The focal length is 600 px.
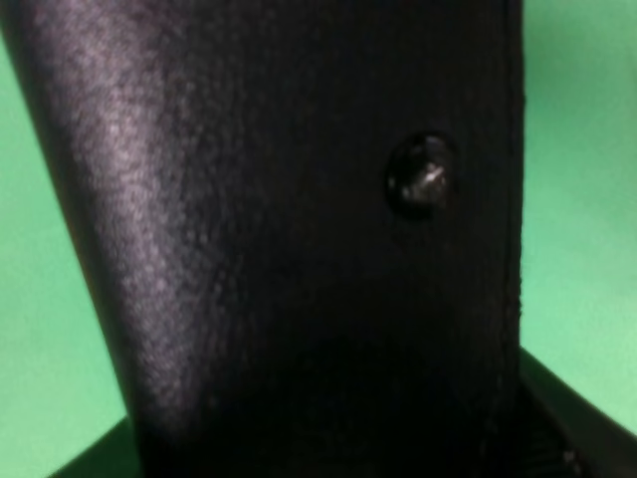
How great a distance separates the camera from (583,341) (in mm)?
306

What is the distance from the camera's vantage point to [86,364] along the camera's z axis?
0.33 meters

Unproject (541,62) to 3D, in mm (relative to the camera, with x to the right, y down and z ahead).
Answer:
(112, -93, 314)

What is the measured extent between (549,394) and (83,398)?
28.4cm

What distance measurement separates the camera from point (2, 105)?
0.34 m

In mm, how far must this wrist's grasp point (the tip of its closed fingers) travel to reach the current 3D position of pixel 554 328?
216

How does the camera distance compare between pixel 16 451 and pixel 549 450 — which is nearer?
pixel 549 450

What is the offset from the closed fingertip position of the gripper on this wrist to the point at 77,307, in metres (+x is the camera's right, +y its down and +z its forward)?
(-0.136, 0.004, 0.203)

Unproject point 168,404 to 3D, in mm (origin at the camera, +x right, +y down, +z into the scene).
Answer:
(-22, 22, 84)

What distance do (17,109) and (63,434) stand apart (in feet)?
0.58

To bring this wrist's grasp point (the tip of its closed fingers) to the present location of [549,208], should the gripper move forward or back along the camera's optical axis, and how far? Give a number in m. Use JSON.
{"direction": "forward", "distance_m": 0.186}

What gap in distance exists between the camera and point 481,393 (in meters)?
0.09

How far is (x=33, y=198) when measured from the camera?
0.33 m

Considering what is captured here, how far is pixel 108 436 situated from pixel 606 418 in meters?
0.07

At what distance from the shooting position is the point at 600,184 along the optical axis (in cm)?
30.9

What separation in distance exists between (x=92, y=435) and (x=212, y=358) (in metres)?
0.28

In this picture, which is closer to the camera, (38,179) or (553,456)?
(553,456)

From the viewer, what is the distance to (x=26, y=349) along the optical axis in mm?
327

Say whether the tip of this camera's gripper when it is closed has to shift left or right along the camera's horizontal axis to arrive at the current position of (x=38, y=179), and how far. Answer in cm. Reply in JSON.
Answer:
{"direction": "left", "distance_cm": 16.0}

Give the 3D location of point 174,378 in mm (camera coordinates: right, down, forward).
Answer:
(-21, 19, 83)

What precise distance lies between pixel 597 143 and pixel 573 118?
0.058 ft

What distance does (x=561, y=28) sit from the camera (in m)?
0.31

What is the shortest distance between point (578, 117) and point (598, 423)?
255 mm

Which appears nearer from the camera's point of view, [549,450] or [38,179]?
[549,450]

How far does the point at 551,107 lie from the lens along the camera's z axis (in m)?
0.31
